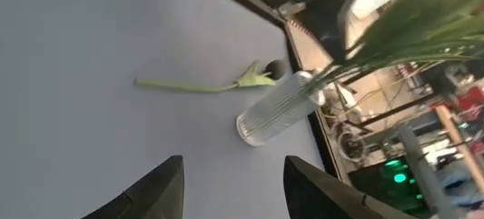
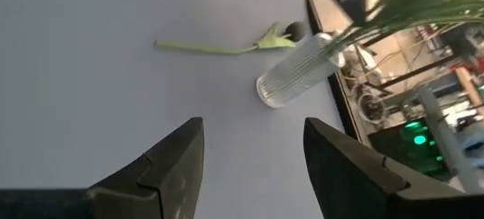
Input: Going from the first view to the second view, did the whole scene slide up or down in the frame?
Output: up
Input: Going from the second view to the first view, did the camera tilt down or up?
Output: up
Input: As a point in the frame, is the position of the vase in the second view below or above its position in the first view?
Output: above
